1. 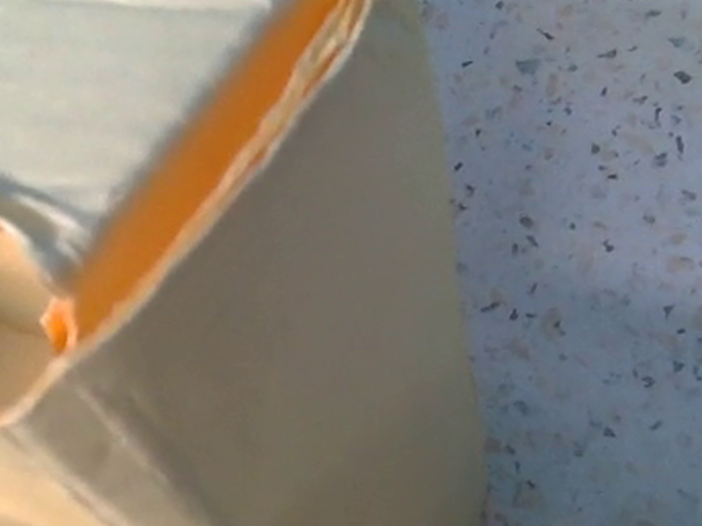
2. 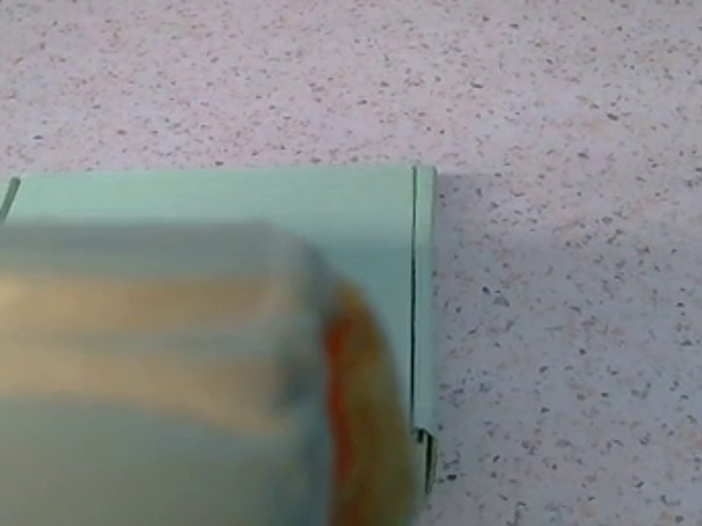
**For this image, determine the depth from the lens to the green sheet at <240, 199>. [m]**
0.266

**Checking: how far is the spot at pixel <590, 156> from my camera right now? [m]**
0.327

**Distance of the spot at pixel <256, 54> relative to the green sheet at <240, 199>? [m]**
0.145

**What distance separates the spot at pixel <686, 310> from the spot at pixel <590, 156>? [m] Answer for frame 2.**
0.078

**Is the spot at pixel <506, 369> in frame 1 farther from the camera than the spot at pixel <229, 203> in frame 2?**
No.

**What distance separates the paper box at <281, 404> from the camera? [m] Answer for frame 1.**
0.063

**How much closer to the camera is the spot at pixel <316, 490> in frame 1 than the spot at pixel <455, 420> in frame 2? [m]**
0.182

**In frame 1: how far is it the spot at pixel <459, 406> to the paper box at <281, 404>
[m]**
0.044

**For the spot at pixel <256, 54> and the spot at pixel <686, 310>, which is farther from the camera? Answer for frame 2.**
spot at pixel <256, 54>

